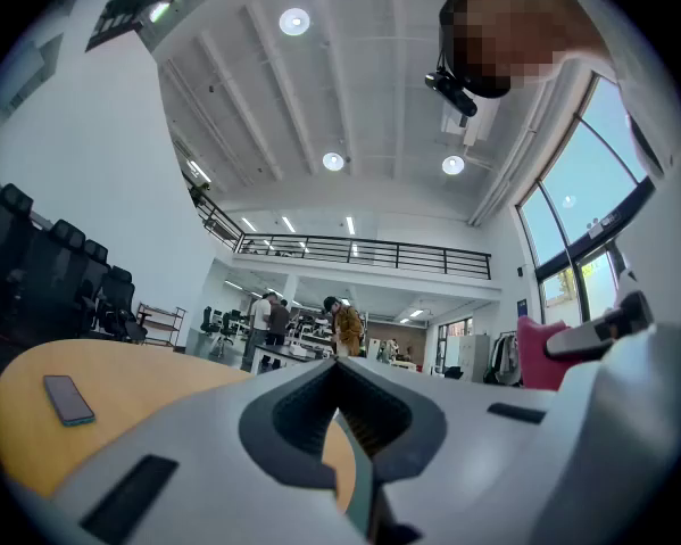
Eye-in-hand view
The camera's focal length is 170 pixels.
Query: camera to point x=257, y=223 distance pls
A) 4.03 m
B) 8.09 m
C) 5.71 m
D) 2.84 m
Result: B
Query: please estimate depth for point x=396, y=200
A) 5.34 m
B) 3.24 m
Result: A
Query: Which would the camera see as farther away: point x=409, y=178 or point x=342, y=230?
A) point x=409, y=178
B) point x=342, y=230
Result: B
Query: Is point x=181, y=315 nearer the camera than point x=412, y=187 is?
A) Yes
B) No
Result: A
